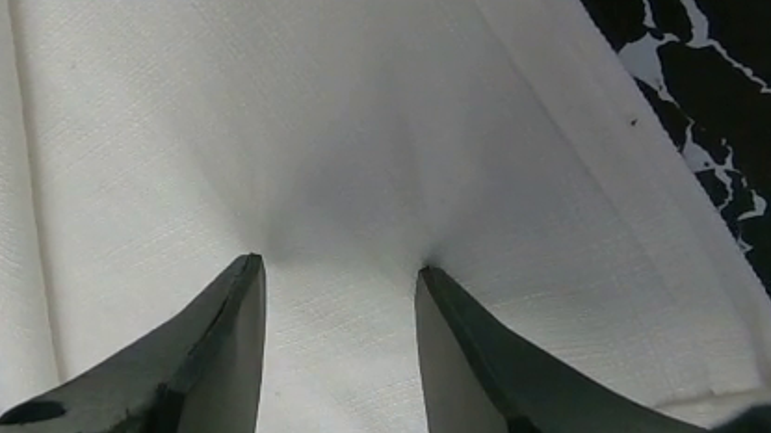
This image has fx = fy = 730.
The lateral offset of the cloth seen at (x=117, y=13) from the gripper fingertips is 0.040m left.
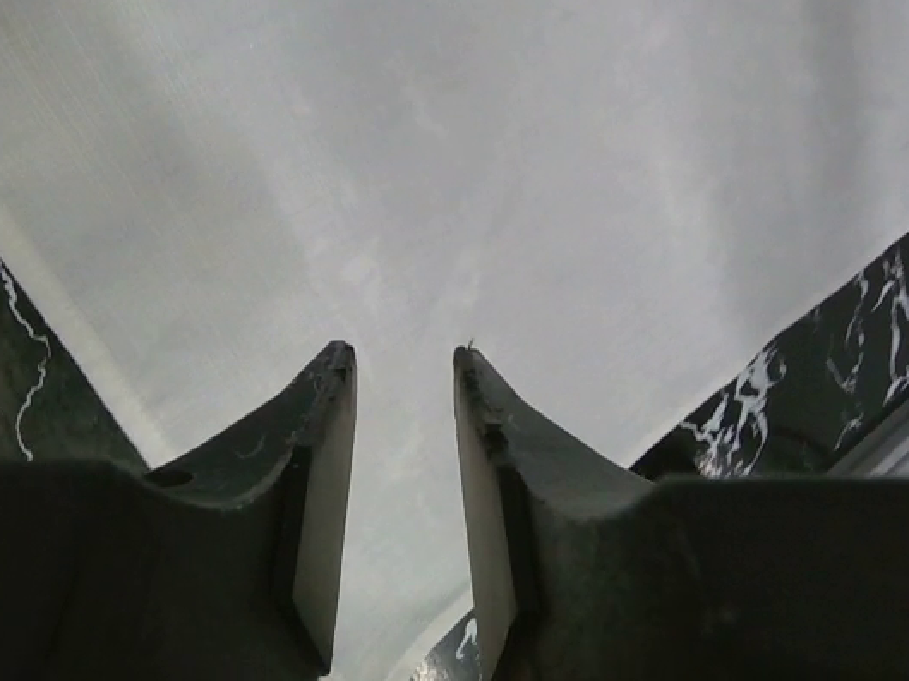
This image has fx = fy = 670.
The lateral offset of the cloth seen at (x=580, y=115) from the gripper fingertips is 0.066m right.
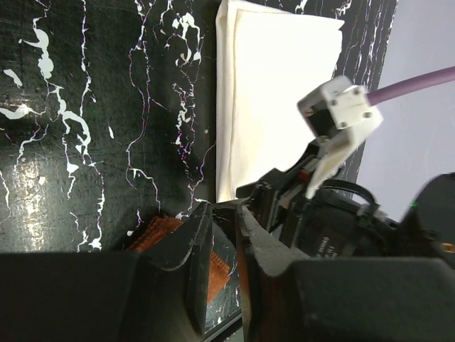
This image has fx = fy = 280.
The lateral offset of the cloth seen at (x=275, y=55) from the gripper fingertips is 0.058m right.
